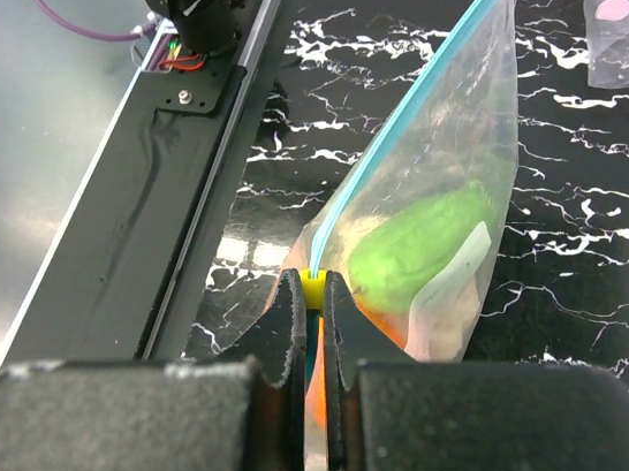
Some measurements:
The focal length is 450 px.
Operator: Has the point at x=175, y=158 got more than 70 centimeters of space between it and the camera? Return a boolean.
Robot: false
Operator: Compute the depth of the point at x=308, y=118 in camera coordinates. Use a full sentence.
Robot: The image puts the point at x=308, y=118 at a depth of 44.7 centimeters.
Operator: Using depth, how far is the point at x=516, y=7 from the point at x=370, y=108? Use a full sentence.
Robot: Taking depth into account, the point at x=516, y=7 and the point at x=370, y=108 are 19.2 centimeters apart.
